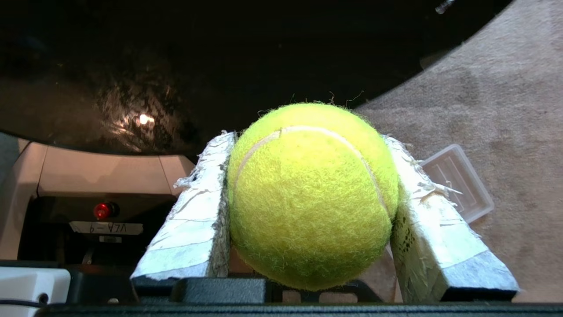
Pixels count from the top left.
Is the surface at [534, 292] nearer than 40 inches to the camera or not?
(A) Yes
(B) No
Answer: (A)
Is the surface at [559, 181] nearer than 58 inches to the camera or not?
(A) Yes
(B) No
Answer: (A)
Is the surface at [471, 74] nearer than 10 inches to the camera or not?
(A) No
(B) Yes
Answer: (A)
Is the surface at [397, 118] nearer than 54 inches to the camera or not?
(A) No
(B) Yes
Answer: (B)
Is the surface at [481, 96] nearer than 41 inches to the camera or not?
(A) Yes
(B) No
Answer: (A)
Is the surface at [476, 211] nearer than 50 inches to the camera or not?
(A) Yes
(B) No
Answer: (A)
